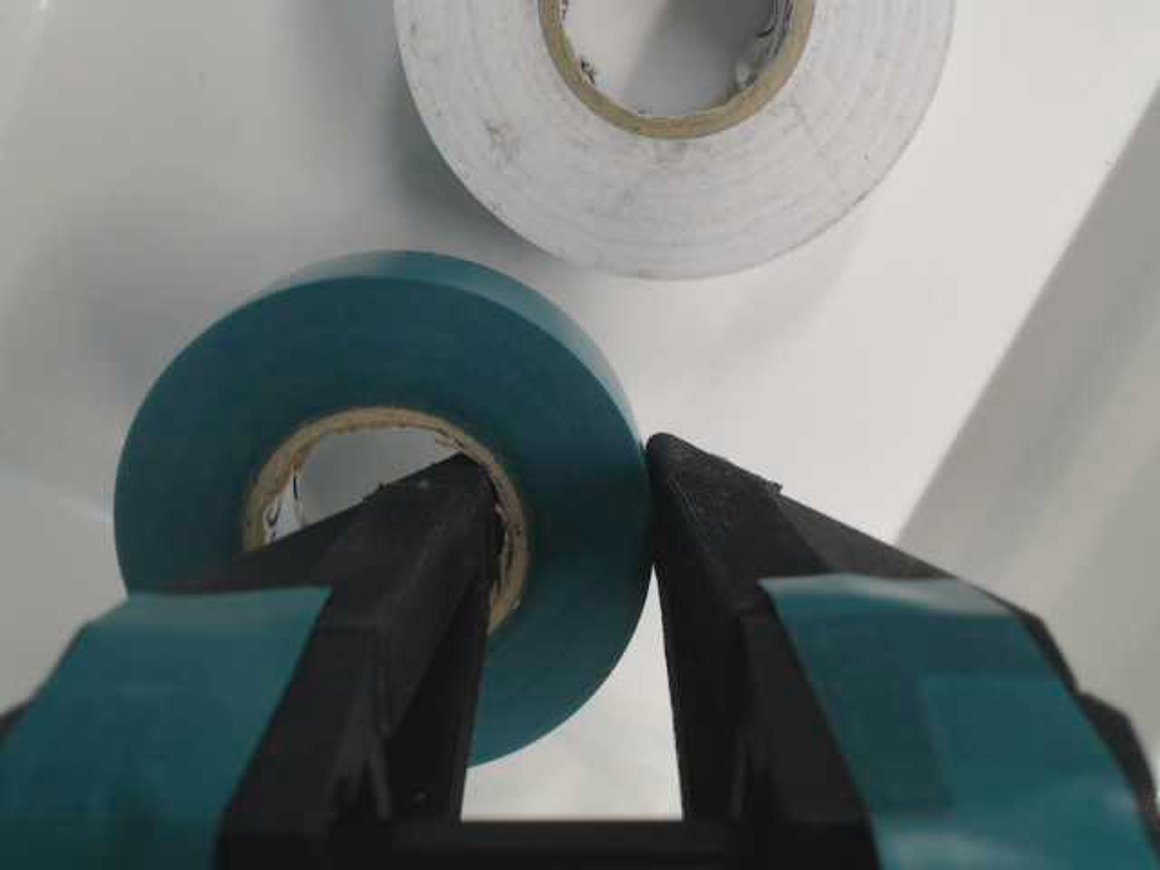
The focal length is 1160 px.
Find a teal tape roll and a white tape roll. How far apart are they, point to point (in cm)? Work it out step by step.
Teal tape roll: pixel (428, 334), depth ≈ 13.1 cm
White tape roll: pixel (622, 191), depth ≈ 16.9 cm
Difference in the image plane ≈ 3.3 cm
Depth difference = 16.9 - 13.1 = 3.8 cm
Total distance = √(difference in the image plane² + depth difference²) = √(3.3² + 3.8²) = 5.0 cm
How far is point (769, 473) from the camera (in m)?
0.200
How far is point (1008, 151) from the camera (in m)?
0.189
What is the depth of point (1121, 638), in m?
0.178
